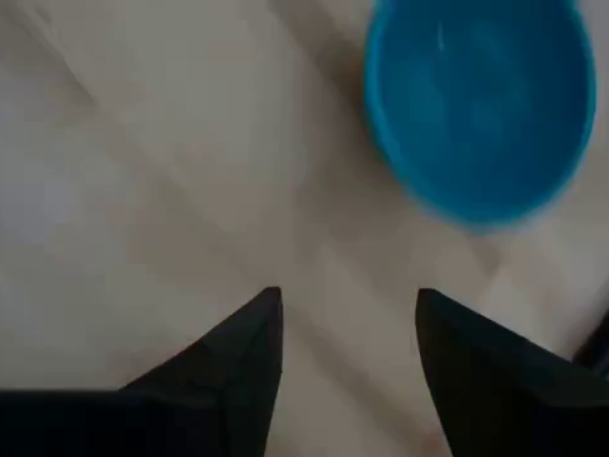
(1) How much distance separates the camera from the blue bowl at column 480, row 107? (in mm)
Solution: 271 millimetres or so.
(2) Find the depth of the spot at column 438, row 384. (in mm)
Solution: Looks like 90 millimetres.
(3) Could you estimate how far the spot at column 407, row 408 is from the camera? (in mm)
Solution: Maybe 292 millimetres.
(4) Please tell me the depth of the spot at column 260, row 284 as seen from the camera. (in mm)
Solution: The camera is 252 millimetres from the spot at column 260, row 284.
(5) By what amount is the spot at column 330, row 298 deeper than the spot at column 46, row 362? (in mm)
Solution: Approximately 50 millimetres.
